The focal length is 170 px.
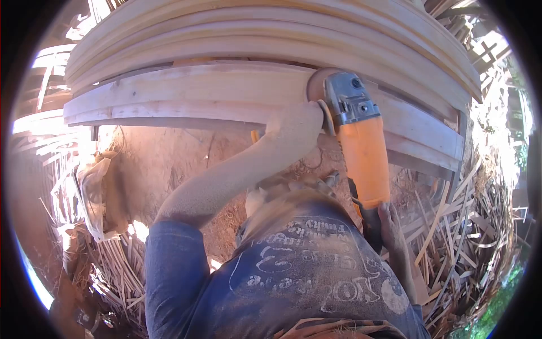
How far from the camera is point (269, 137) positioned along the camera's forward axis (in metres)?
0.25

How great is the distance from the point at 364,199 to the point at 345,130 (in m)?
0.14

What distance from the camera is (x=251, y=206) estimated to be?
20.42 inches

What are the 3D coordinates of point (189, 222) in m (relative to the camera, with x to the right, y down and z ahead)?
(-0.135, 0.073, 0.238)

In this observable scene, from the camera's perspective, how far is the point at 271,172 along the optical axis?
0.24 metres

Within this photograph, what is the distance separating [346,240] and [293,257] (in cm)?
11.3

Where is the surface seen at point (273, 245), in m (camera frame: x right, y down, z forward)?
(-0.003, 0.095, 0.221)

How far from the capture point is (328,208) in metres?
0.36

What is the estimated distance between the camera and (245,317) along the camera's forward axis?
125 millimetres

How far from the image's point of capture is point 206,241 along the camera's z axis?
4.670 ft

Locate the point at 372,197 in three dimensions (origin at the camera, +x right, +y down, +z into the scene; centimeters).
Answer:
(18.1, 4.2, 28.8)

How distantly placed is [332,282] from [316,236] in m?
0.10

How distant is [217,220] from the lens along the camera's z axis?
1.39 meters

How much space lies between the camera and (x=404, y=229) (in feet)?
4.28

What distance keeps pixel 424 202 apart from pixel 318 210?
1627 millimetres

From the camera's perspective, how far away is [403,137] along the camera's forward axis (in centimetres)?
37.8
